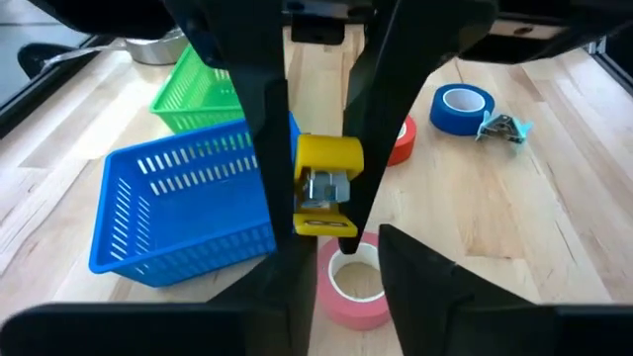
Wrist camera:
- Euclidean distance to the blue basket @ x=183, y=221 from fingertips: 0.21 meters
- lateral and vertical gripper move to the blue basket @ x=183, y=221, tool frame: left by 0.13 meters / down by 0.07 meters
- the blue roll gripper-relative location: right by 0.15 meters / up by 0.02 meters / forward by 0.26 meters
